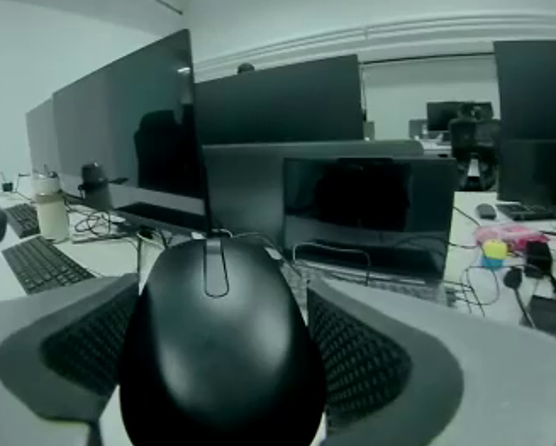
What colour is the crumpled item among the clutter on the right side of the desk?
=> Pink
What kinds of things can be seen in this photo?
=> Monitors, a laptop, keyboards, computer mice, cables, a bottle, an office chair
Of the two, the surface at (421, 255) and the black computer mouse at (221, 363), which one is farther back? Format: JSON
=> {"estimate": "surface at (421, 255)"}
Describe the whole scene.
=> This is an office or lab workspace seen from a gripper, with a computer mouse close to the camera between the two grey fingers. Behind it are desks with several dark screens, an open laptop, keyboards and tangled cables. More desks and an office chair stand further back against pale walls.
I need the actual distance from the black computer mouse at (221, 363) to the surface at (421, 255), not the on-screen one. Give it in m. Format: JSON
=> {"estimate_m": 0.46}
